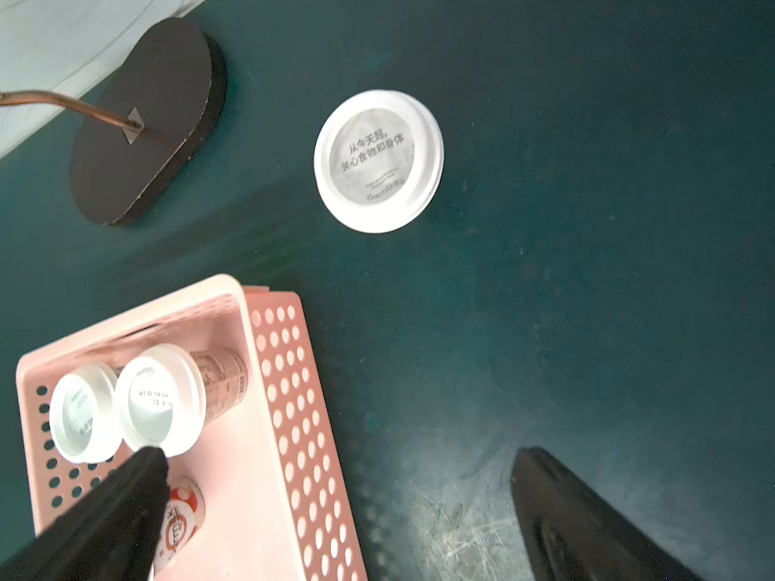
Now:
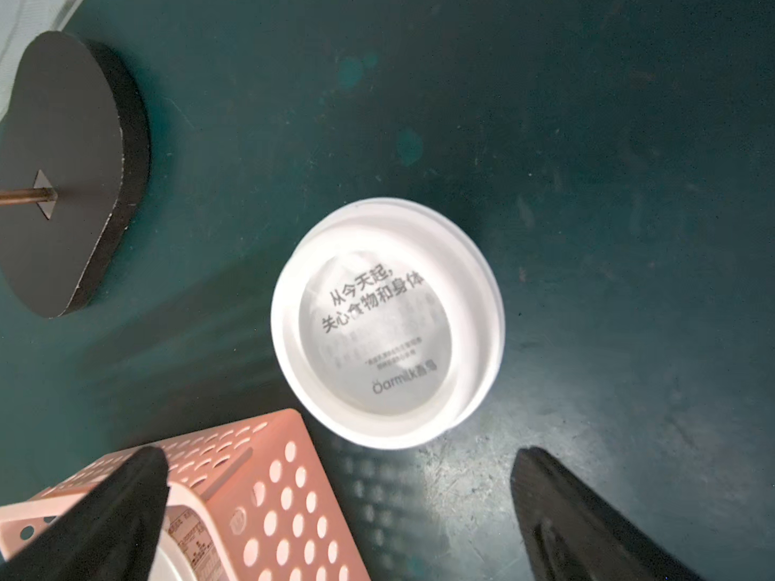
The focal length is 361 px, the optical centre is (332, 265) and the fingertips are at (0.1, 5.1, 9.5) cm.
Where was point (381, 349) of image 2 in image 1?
[374, 177]
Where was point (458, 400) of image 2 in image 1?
[411, 194]
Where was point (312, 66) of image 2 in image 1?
[349, 56]
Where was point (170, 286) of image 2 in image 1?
[213, 203]
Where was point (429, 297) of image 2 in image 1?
[405, 149]
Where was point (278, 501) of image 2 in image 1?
[280, 332]
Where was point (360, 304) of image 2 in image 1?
[366, 154]
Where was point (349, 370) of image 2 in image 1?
[354, 189]
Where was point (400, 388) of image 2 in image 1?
[382, 195]
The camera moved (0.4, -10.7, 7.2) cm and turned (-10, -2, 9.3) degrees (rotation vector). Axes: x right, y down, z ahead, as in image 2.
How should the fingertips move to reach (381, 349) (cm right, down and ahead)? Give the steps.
In image 1: (374, 177)
Lens distortion: small
Corrected for the turn = (374, 177) rotated by (10, 2, -9.3) degrees = (369, 99)
Disparity in y = 99 - 349 = -250 px
Pixels from centre = 99 - 265 = -166 px
Depth = (focal length * move down - pixels from centre * move ahead) / disparity = (361 * (-10.7) - (-166) * 7.2) / (-250) = (-3862.7 - (-1195.2)) / (-250) = -2667.5 / (-250) = 10.7 cm
Right of the camera: about 1.4 cm
Down from the camera: about 2.3 cm
Offset = (right, down, depth) - fingertips = (1.4, 2.3, 10.7) - (0.1, 5.1, 9.5) = (1.3, -2.8, 1.2) cm
If I closed now, would that point be between the fingertips? no
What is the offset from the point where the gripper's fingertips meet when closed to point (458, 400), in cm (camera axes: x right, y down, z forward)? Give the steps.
In image 1: (411, 194)
Lens distortion: small
Corrected for the turn = (411, 194) rotated by (10, 2, -9.3) degrees = (410, 111)
Disparity in y = 111 - 400 = -289 px
Pixels from centre = 111 - 265 = -154 px
Depth = (focal length * move down - pixels from centre * move ahead) / disparity = (361 * (-10.7) - (-154) * 7.2) / (-289) = (-3862.7 - (-1108.8)) / (-289) = -2753.9 / (-289) = 9.5 cm
Right of the camera: about 3.3 cm
Down from the camera: about 3.3 cm
Offset = (right, down, depth) - fingertips = (3.3, 3.3, 9.5) - (0.1, 5.1, 9.5) = (3.2, -1.8, 0.0) cm
If I closed now, would that point be between the fingertips? maybe
